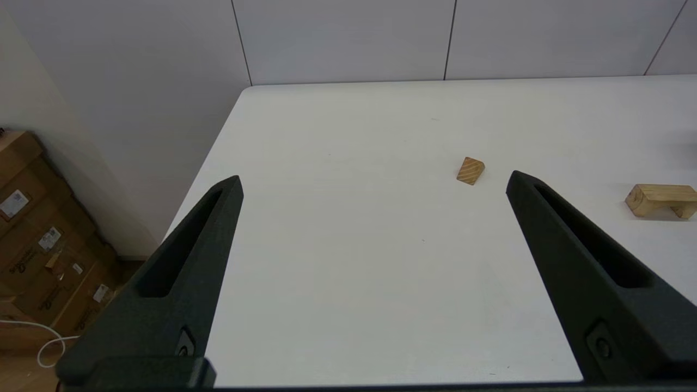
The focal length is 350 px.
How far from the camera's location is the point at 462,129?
1.907ft

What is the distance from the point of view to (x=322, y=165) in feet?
1.695

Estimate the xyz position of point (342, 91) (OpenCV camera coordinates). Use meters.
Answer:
(-0.022, -0.216, 0.690)

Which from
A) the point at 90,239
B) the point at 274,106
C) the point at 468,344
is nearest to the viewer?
the point at 468,344

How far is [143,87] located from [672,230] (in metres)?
0.923

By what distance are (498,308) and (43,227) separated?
1.165m

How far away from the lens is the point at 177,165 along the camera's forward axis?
88.3cm

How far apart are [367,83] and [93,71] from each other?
0.559 meters

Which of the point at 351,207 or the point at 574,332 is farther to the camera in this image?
the point at 351,207

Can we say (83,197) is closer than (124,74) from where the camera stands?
No

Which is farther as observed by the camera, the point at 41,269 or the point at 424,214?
the point at 41,269

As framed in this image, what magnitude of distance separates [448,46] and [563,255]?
2.192ft

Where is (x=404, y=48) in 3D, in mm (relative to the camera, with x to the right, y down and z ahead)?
(97, -293, 672)

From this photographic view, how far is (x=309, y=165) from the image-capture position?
517 mm

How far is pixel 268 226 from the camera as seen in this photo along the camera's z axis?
430 millimetres

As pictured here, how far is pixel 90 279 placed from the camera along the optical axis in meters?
1.132

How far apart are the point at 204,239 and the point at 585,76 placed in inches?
33.48

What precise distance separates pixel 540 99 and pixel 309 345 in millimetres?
603

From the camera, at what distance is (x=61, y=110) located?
85.5 centimetres

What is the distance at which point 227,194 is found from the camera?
0.103 metres

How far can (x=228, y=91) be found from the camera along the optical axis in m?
0.738

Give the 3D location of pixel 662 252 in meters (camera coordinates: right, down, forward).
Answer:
(0.347, 0.058, 0.391)

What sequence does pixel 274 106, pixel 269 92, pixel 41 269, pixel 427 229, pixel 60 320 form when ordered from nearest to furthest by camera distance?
pixel 427 229 < pixel 274 106 < pixel 269 92 < pixel 41 269 < pixel 60 320
